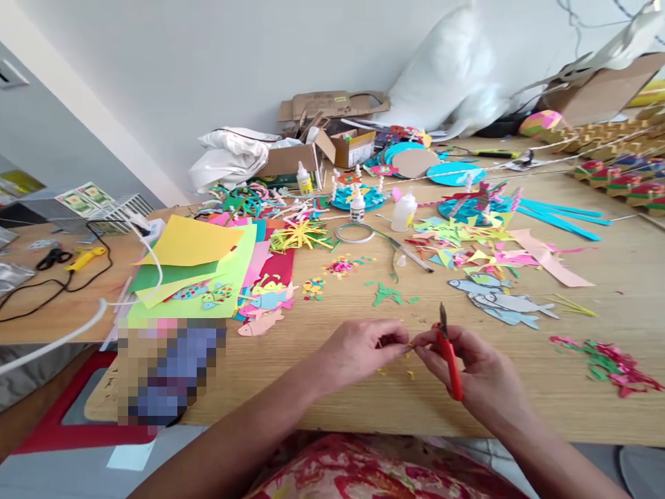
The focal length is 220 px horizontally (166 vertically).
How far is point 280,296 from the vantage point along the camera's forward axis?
38.8cm

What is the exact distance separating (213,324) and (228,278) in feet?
0.387

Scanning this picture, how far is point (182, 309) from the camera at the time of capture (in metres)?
0.365

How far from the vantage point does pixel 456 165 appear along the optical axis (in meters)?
0.703

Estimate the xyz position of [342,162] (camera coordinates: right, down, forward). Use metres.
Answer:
(0.031, -0.424, 0.806)

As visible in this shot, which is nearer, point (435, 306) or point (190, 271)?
point (435, 306)

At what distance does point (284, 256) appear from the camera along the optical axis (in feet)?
1.532

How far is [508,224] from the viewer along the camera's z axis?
490 millimetres

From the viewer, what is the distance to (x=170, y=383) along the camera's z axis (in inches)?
12.82

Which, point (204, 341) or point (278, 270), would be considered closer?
point (204, 341)

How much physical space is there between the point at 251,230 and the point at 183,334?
1.049ft

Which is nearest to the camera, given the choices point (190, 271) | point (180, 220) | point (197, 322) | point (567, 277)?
point (197, 322)

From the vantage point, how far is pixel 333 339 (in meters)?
0.234

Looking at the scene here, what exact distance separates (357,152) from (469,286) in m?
0.685

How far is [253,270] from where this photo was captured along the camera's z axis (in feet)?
1.442

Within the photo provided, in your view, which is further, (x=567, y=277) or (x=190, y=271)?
(x=190, y=271)

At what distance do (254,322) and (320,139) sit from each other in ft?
2.239

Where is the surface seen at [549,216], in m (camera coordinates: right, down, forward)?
(0.441, -0.091, 0.511)

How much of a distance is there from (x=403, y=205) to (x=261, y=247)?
32.9 centimetres

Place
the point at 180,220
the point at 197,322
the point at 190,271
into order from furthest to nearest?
the point at 180,220
the point at 190,271
the point at 197,322

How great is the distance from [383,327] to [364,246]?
26.8 cm

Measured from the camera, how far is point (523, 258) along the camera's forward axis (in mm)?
429

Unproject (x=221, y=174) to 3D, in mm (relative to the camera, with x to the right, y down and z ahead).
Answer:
(-321, -286, 582)
